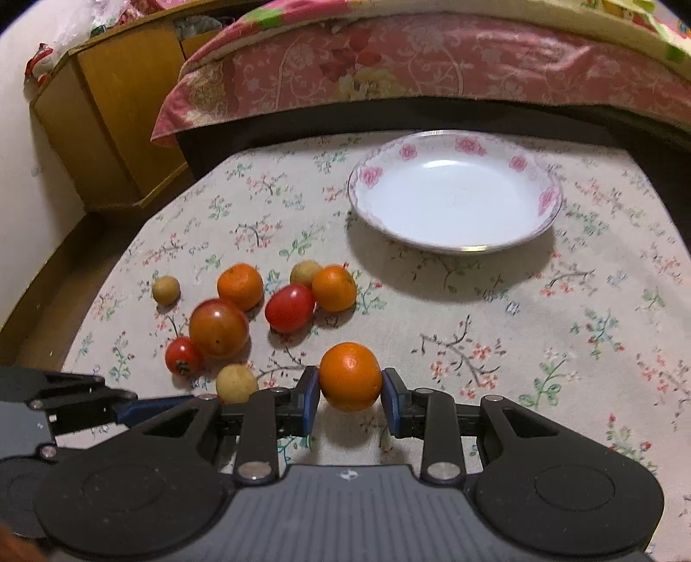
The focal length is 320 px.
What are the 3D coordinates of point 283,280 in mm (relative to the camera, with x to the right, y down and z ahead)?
(-52, -16, 252)

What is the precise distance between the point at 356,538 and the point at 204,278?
0.899 feet

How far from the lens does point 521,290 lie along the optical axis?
19.9 cm

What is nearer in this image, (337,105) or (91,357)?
(91,357)

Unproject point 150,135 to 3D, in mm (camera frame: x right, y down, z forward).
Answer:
(-554, -459, 688)

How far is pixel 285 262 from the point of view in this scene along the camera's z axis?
0.265m

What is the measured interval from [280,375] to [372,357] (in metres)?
0.086

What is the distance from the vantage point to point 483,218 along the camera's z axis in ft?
0.791

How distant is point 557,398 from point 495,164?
0.227 metres

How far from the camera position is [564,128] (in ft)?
0.931

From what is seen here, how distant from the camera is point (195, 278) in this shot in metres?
0.276

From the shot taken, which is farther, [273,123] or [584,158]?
[273,123]

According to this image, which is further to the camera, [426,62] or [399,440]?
[426,62]

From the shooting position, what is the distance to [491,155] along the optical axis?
0.276m

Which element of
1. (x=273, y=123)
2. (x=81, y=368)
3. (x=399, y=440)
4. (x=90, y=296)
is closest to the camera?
(x=399, y=440)

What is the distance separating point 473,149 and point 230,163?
32.9cm

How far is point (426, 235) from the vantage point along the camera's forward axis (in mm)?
239

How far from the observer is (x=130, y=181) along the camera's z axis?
691 mm

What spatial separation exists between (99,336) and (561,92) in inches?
22.34

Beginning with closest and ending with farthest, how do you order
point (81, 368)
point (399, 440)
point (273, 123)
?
point (399, 440) → point (81, 368) → point (273, 123)

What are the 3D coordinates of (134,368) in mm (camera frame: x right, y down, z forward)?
(-178, 57, 221)

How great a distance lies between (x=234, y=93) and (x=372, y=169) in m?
0.292

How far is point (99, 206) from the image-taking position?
32.60 inches
